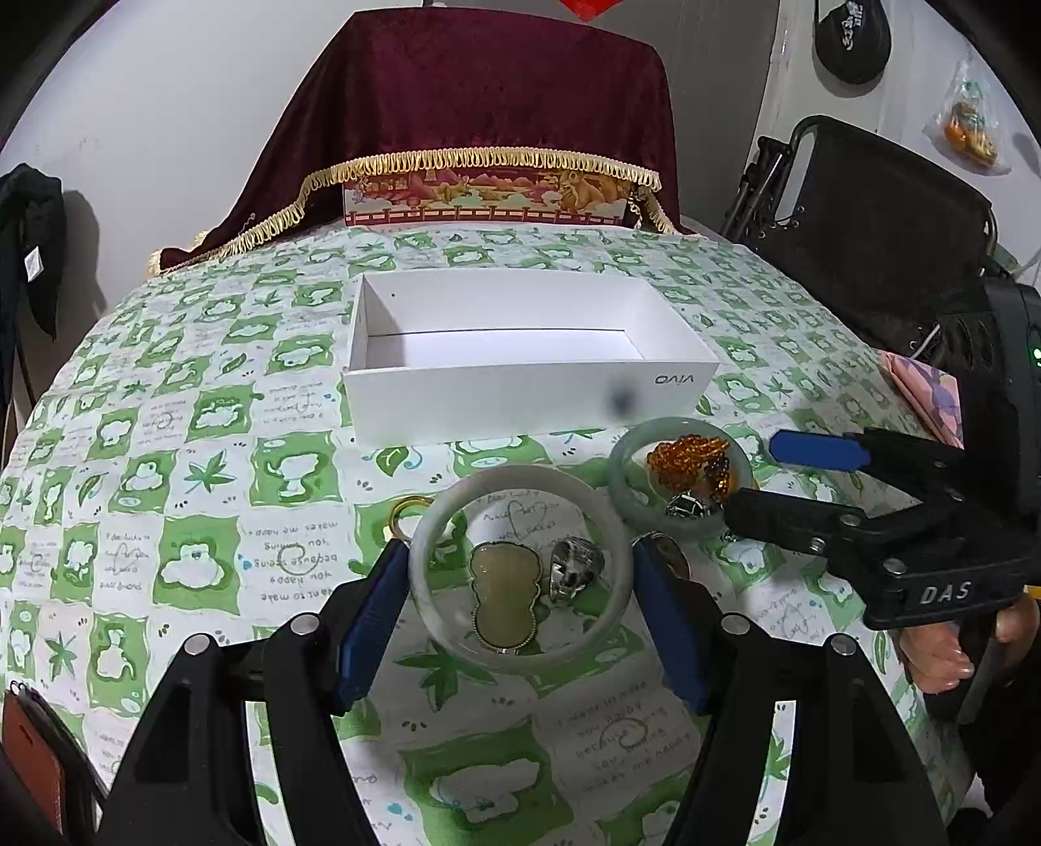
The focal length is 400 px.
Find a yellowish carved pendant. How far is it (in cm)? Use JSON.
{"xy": [507, 571], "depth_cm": 14.6}
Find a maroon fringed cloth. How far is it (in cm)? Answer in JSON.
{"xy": [526, 104], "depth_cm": 37.0}
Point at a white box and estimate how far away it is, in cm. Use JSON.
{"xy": [468, 383], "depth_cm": 16.6}
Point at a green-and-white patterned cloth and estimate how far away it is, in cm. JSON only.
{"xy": [189, 483], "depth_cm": 14.2}
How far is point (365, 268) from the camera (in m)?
0.314
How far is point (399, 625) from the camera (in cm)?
12.5
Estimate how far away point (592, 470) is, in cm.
18.8
